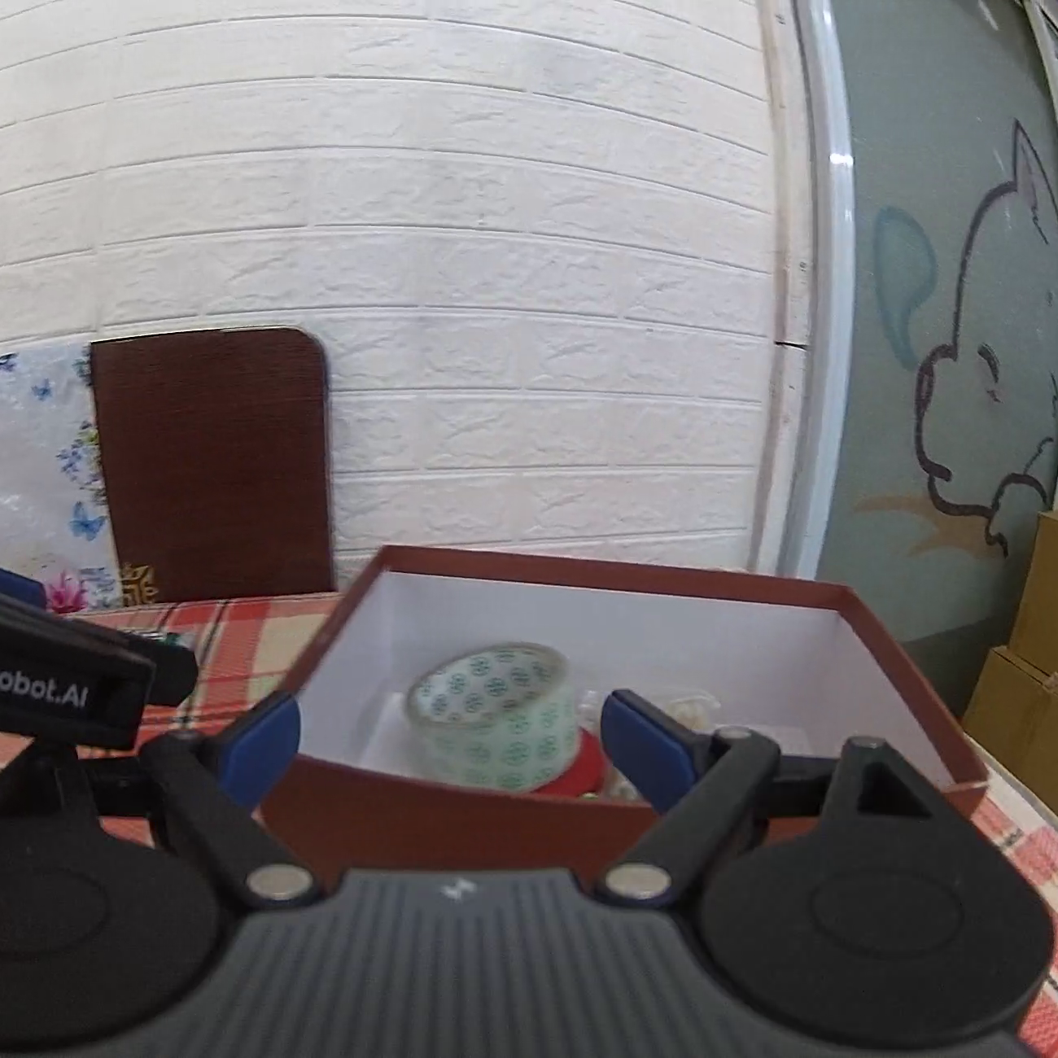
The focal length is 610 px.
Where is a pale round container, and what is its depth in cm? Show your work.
Location: (499, 718)
Edge pixels: (418, 742), (576, 701)
Size in pixels = sqrt((576 - 418)^2 + (742 - 701)^2) = 163 px
Real size ≈ 7.6 cm
Distance from the camera = focal length * real size / size in pixels = 610 * 7.6 / 163 = 28.4 cm
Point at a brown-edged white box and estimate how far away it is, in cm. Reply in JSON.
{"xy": [797, 659], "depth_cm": 31.3}
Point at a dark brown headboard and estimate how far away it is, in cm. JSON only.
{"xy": [214, 435], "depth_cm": 45.6}
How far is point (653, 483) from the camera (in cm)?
58.4
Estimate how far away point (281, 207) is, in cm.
42.0
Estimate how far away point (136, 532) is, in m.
0.465
